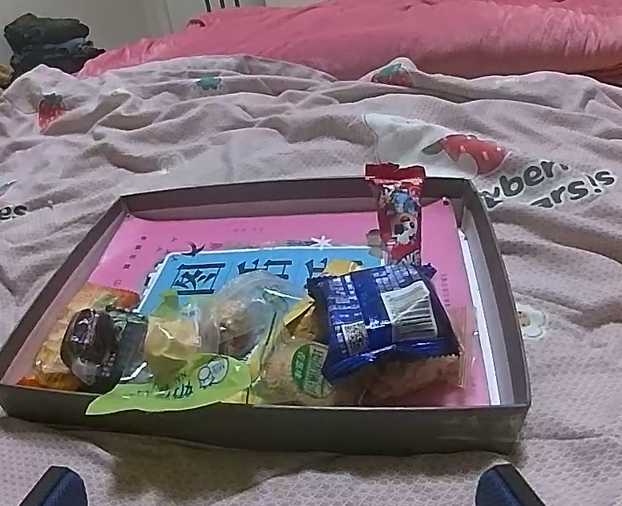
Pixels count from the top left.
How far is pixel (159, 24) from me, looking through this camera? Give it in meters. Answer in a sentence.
The depth of pixel (159, 24) is 3.176 m.

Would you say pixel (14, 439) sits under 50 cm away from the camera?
yes

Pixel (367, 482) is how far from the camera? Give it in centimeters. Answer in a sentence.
The estimated depth of pixel (367, 482) from the camera is 20.5 cm.

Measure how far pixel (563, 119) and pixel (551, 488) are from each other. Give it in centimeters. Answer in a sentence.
The real-world distance between pixel (563, 119) and pixel (551, 488) is approximately 44.7 cm.

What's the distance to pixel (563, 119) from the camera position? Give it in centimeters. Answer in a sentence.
Pixel (563, 119) lies at roughly 49.5 cm from the camera.

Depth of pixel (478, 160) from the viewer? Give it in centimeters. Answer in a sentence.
Relative to the camera, pixel (478, 160) sits at a depth of 41.7 cm.

